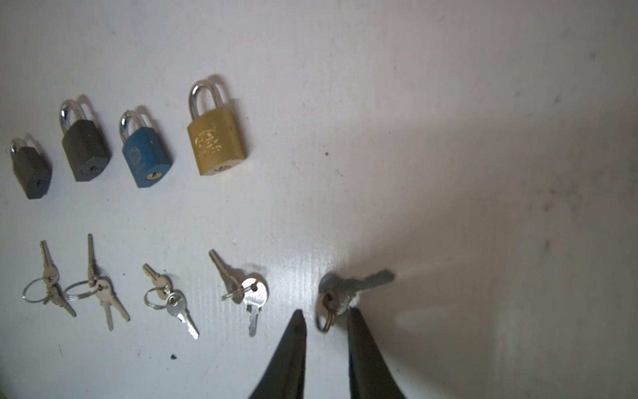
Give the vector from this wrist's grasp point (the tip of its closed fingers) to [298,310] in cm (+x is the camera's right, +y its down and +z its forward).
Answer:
(-1.1, -0.5, -0.1)

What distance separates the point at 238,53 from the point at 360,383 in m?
0.13

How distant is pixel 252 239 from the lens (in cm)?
11.6

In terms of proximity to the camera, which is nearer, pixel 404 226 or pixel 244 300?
pixel 404 226

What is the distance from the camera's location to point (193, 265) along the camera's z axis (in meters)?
0.14

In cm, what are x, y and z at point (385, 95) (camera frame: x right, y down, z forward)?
(2.2, -3.5, 8.5)

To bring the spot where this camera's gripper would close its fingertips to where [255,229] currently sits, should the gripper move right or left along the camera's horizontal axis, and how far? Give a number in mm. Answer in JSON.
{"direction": "left", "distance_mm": 36}

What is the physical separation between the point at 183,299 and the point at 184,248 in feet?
0.10

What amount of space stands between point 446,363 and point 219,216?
4.79 inches

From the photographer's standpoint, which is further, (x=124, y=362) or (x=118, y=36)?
(x=124, y=362)

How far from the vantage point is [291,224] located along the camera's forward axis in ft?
0.35

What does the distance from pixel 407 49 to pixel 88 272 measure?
10.57 inches

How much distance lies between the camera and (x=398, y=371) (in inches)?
3.66

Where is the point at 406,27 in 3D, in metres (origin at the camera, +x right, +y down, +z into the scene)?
(0.028, -0.056, 0.080)

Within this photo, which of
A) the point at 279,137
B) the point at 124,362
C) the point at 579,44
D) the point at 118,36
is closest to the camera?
the point at 579,44

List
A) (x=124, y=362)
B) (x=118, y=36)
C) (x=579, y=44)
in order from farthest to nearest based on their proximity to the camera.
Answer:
(x=124, y=362)
(x=118, y=36)
(x=579, y=44)

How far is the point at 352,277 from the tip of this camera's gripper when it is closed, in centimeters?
2.1

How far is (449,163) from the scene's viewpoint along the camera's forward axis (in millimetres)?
79

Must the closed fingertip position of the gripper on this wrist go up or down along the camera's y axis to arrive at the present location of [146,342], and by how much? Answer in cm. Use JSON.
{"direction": "down", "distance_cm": 5.1}

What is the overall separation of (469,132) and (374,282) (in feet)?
0.21

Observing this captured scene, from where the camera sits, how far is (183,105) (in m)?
0.13

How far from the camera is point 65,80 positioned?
17.3 centimetres

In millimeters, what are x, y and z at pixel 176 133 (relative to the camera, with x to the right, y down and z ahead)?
(-88, -33, 130)

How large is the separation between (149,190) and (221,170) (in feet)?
0.22

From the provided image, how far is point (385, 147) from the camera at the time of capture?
0.284ft

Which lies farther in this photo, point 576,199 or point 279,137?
point 279,137

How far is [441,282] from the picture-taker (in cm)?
8.4
